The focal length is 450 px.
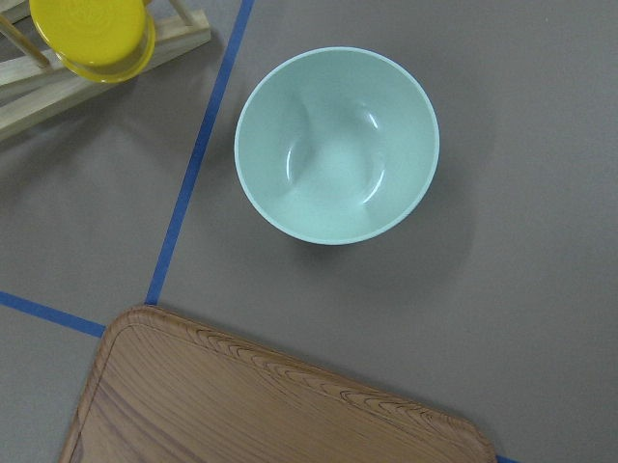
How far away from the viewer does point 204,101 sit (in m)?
0.371

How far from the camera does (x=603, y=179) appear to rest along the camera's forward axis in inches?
12.92

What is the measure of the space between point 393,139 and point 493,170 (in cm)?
8.1

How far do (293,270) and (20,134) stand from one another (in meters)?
0.266

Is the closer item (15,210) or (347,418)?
(347,418)

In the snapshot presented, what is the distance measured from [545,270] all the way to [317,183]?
0.177 m

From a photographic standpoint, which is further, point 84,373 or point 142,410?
point 84,373

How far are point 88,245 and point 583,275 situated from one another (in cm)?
37.9

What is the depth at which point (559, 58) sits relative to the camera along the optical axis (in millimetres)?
344

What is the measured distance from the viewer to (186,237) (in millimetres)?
356

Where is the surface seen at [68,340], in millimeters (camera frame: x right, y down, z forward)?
(-191, 84, 355)

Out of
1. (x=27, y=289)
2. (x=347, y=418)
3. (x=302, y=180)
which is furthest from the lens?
(x=27, y=289)

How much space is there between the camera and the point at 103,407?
0.333 metres

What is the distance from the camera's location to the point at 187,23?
13.94 inches

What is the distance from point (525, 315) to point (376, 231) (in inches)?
5.24

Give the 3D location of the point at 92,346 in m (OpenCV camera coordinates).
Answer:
(-0.171, 0.089, 0.352)

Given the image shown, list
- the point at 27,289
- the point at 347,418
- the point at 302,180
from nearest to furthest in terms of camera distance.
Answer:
1. the point at 347,418
2. the point at 302,180
3. the point at 27,289

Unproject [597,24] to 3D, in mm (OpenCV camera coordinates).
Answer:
(222, -162, 344)

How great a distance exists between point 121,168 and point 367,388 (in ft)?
0.857

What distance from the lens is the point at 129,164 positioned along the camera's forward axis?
371 millimetres

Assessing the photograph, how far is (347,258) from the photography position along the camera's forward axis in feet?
1.117

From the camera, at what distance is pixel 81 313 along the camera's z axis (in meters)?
0.357

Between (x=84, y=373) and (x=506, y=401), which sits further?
(x=84, y=373)
